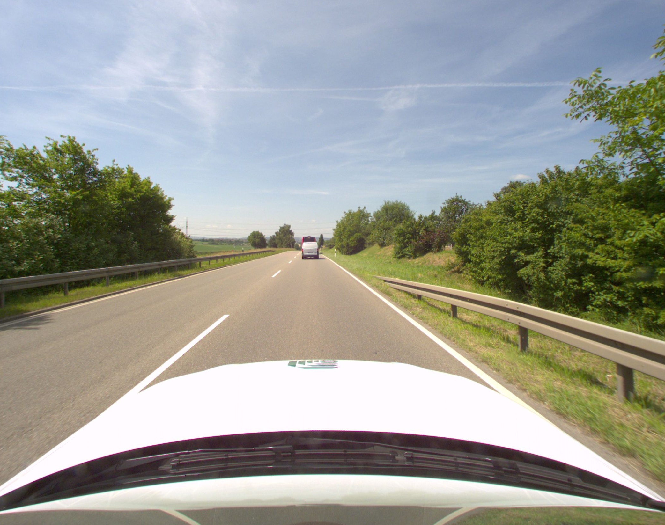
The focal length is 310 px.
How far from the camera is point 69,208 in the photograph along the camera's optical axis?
13.5 meters

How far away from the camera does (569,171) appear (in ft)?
29.6

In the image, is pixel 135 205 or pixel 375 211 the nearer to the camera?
pixel 135 205

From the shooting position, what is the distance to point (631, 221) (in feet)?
21.3

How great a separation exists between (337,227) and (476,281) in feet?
129

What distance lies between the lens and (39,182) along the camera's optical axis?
11694 millimetres

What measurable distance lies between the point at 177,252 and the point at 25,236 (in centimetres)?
1164

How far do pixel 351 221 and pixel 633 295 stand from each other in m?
47.9

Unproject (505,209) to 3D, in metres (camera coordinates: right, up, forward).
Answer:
(5.71, 1.79, 10.77)

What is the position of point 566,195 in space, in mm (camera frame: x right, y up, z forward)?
(6392, 1835, 8965)

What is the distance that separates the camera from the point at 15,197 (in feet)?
35.6

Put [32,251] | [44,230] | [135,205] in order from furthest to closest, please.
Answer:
[135,205] > [44,230] > [32,251]

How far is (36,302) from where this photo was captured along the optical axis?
289 inches

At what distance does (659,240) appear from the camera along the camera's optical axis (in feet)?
20.8

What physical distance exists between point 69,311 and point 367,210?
49.2m

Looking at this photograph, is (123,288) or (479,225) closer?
(123,288)

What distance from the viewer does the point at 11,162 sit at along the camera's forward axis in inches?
491

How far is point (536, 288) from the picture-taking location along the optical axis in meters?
8.76

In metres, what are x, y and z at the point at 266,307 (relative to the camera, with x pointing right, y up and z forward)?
(-1.66, -1.08, 7.59)

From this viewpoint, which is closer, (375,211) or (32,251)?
(32,251)

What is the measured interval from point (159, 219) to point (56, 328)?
655 inches

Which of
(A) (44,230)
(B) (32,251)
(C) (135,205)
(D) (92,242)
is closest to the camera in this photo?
(B) (32,251)

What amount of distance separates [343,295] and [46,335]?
6.74m
